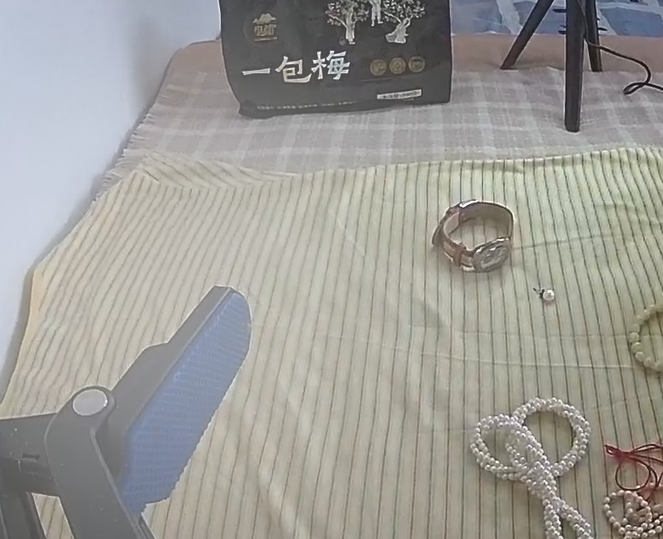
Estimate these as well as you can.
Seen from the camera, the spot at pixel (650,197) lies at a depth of 14.9 inches.
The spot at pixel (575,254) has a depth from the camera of 14.2 inches.
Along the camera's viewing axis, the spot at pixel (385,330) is 13.7 inches out.
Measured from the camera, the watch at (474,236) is 15.3 inches away.
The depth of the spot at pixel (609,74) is 20.1 inches.
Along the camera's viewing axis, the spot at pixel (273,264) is 15.6 inches out.
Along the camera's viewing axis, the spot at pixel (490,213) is 15.4 inches out.
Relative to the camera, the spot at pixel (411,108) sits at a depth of 20.2 inches.
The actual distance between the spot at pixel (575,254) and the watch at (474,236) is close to 3.2 inches.
